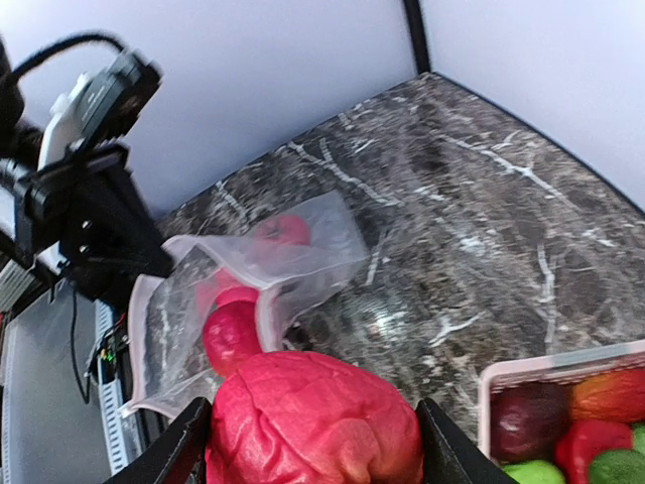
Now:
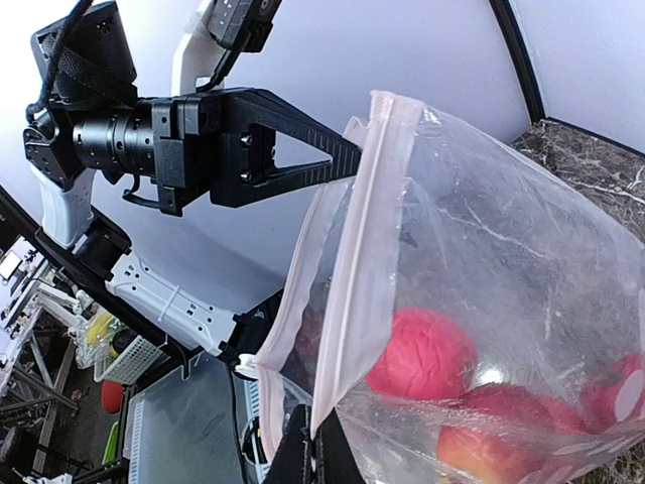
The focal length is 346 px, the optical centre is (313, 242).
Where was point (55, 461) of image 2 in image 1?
out of view
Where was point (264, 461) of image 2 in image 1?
[107, 381]
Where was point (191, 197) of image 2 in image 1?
moved
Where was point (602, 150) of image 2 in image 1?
[477, 109]
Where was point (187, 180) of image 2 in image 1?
moved
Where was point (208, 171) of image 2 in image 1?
moved
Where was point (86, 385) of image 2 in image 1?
out of view
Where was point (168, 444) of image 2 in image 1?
[34, 367]
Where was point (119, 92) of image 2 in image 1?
moved
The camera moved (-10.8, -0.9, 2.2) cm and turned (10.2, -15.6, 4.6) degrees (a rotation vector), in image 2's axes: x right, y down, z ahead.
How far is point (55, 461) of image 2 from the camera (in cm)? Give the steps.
In image 1: out of view, so can't triangulate
Estimated depth ≈ 185.4 cm
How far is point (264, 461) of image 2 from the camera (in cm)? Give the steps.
In image 1: (107, 381)
Lens distortion: too large to triangulate
Estimated depth ≈ 45.7 cm
